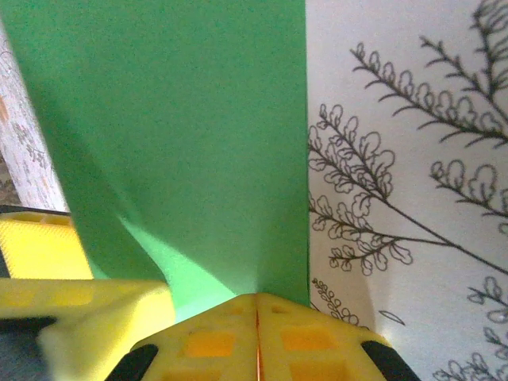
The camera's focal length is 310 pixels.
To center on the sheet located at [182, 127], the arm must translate left.
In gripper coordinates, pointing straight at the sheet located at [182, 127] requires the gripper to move up.
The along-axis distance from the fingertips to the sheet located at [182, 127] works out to 1 centimetre.
